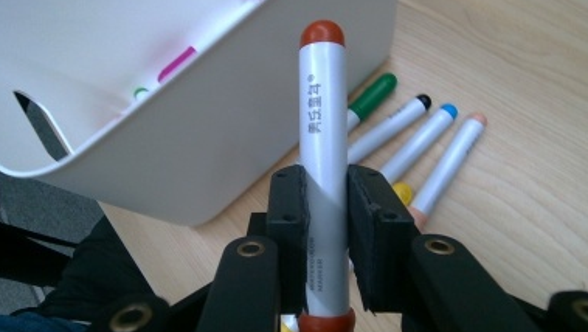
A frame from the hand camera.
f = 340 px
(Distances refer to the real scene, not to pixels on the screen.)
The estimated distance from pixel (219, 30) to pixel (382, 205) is 0.308 metres.
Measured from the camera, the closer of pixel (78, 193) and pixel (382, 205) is pixel (382, 205).
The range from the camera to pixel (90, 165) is 0.147 metres.
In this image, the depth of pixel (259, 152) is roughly 0.239 metres.
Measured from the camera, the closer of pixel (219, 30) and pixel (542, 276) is pixel (542, 276).
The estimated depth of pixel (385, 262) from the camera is 0.074 metres.
